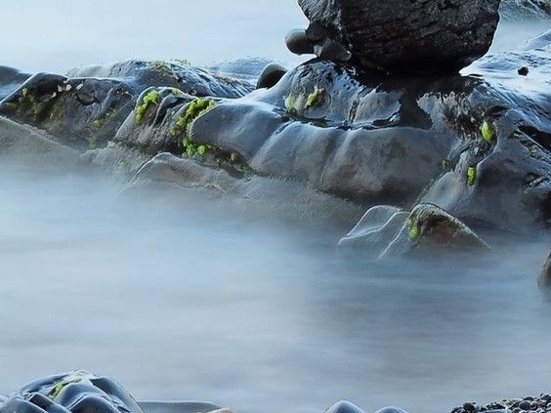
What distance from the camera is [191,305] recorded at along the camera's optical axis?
896cm

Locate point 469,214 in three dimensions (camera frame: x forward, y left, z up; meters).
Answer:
(9.70, -1.37, -0.05)

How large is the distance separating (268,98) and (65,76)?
2.67 metres

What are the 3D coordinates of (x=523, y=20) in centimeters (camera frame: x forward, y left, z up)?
(2048, -373, 281)

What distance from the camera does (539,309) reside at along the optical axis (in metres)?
8.18

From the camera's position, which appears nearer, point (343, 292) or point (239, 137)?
point (343, 292)

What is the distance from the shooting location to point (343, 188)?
10.2 meters

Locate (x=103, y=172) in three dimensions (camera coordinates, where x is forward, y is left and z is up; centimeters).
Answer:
(1184, 150, 30)

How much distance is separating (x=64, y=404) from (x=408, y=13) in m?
5.87

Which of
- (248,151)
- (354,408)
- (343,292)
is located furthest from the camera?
(248,151)

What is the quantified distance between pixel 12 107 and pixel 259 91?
2727 mm

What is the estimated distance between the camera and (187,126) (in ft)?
37.2

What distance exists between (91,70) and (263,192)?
3.96 meters

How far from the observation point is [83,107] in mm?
12560

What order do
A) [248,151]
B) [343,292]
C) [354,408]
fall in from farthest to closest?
[248,151], [343,292], [354,408]

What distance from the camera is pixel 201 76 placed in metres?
13.4

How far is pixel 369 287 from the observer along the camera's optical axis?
8841mm

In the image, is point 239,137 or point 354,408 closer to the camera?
point 354,408

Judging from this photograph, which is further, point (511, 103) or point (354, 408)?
point (511, 103)

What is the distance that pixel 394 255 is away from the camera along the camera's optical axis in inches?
362

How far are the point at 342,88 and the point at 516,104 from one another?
1.47 m

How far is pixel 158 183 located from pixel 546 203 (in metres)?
3.19

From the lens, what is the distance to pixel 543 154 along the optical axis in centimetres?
993
